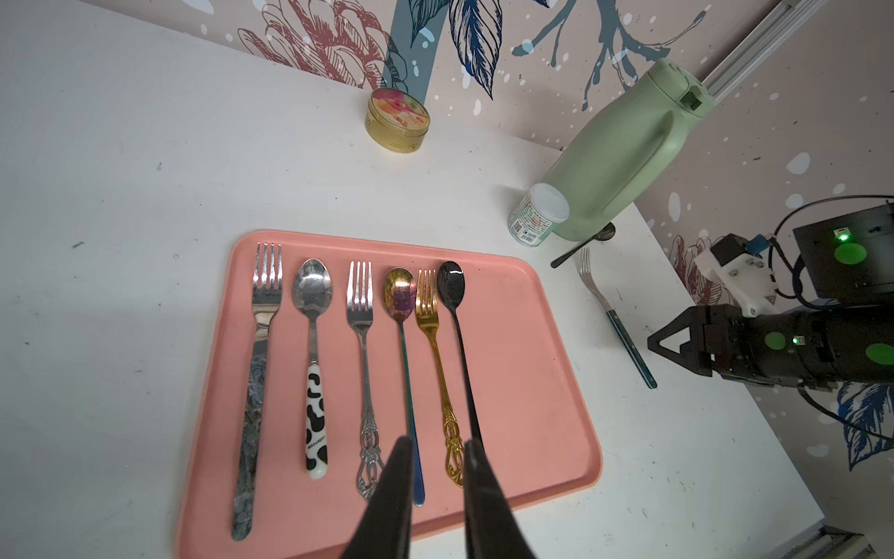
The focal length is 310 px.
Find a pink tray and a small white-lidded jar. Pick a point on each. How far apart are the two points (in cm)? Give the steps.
Pink tray: pixel (545, 455), depth ≈ 33.2 cm
Small white-lidded jar: pixel (541, 210), depth ≈ 45.4 cm
Difference across the image ≈ 26.7 cm
Depth difference = 45.4 - 33.2 = 12.2 cm
Distance = sqrt(difference across the image^2 + depth difference^2) = sqrt(26.7^2 + 12.2^2) = 29.4 cm
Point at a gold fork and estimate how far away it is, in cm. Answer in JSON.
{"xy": [426, 301], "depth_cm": 36.7}
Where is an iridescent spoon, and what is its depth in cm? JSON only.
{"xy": [398, 296], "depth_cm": 33.8}
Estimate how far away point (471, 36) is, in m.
0.554
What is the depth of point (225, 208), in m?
0.334
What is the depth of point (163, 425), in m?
0.228
